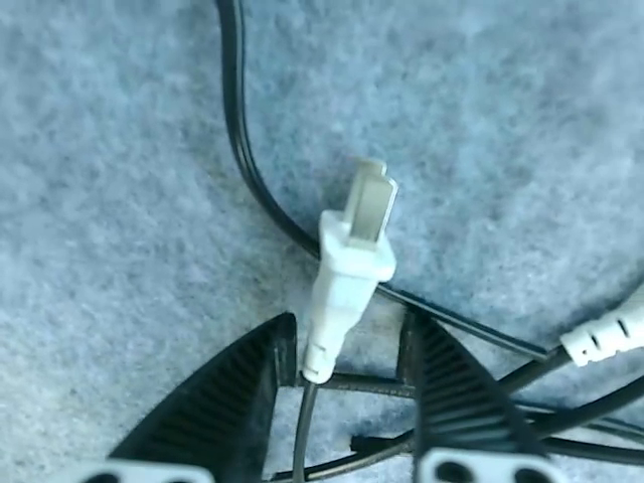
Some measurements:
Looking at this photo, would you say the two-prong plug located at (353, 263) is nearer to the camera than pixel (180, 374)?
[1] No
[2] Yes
[2]
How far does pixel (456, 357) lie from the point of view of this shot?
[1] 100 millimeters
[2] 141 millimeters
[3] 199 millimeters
[1]
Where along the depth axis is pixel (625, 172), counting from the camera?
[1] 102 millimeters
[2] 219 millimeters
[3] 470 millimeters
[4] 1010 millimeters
[1]
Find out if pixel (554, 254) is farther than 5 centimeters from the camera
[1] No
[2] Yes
[2]
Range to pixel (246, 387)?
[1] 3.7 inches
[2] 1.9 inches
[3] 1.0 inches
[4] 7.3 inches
[1]
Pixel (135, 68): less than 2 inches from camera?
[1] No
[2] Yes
[1]
